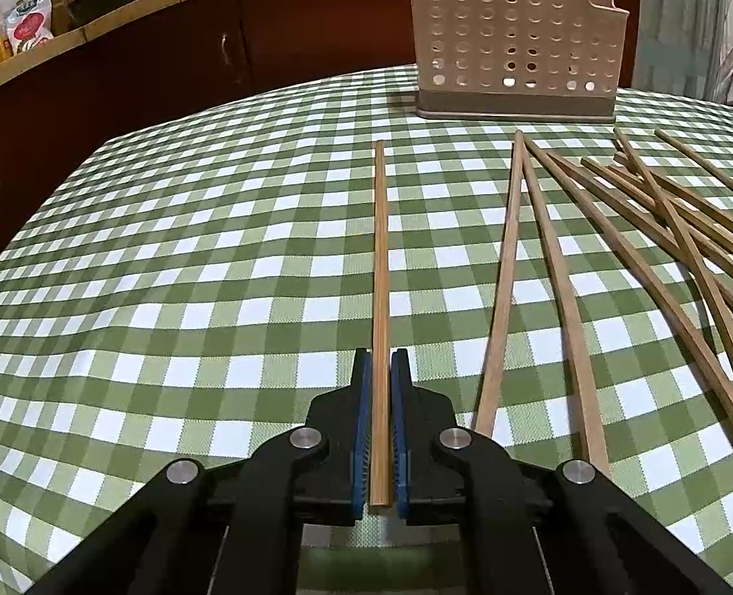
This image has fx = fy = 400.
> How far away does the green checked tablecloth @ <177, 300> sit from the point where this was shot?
Around 17.7 cm
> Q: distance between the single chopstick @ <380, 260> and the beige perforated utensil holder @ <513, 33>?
Around 21.9 cm
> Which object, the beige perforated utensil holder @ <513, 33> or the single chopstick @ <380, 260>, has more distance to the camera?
The beige perforated utensil holder
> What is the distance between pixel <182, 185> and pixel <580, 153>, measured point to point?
Around 29.7 cm
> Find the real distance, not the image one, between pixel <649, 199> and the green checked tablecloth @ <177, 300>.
Around 26.7 cm
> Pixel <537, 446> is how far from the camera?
Around 11.3 cm
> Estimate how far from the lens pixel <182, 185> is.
Around 26.7 cm
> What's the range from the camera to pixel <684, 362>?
Around 12.0 cm
